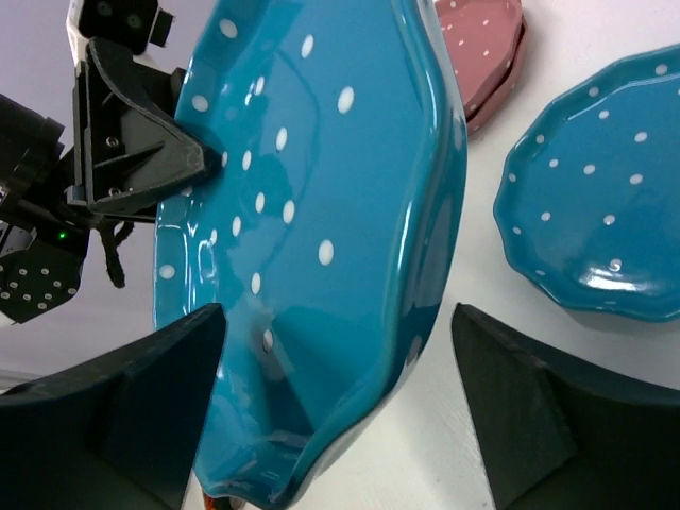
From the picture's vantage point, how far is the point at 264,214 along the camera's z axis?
158mm

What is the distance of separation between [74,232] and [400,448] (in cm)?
31.3

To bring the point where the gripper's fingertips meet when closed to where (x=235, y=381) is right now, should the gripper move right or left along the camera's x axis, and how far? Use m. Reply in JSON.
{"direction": "left", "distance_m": 0.038}

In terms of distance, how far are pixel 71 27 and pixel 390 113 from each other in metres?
0.245

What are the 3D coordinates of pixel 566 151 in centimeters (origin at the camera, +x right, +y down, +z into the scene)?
(18.1, -8.0, 32.5)

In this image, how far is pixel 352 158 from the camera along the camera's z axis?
0.119m

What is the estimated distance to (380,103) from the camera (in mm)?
110

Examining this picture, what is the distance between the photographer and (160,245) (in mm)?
211

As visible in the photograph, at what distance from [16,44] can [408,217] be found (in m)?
0.711

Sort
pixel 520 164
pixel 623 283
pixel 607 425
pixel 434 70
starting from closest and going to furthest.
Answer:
pixel 607 425
pixel 434 70
pixel 623 283
pixel 520 164

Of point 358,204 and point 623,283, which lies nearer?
point 358,204

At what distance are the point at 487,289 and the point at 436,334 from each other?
0.194ft

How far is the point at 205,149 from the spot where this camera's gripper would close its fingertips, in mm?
100

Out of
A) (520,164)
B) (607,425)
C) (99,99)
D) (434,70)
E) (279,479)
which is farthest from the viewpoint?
(520,164)

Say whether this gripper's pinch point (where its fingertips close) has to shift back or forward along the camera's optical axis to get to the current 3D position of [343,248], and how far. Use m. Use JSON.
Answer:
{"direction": "back", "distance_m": 0.030}

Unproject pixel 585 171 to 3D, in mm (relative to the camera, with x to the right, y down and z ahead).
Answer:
(186, -61, 309)

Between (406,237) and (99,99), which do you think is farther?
(99,99)

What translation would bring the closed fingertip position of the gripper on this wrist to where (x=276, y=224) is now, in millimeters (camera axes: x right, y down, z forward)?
(-21, -31, 1)

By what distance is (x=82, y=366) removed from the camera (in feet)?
0.298

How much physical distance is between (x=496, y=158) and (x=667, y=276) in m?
0.178

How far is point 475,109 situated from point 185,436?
372 millimetres

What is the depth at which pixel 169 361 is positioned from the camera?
10.4 centimetres

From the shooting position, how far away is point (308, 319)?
5.05 inches

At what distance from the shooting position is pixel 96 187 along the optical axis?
218 millimetres

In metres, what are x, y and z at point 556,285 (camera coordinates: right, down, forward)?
(0.154, 0.022, 0.290)

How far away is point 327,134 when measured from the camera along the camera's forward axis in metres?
0.130

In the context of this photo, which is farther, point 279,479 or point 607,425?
point 279,479
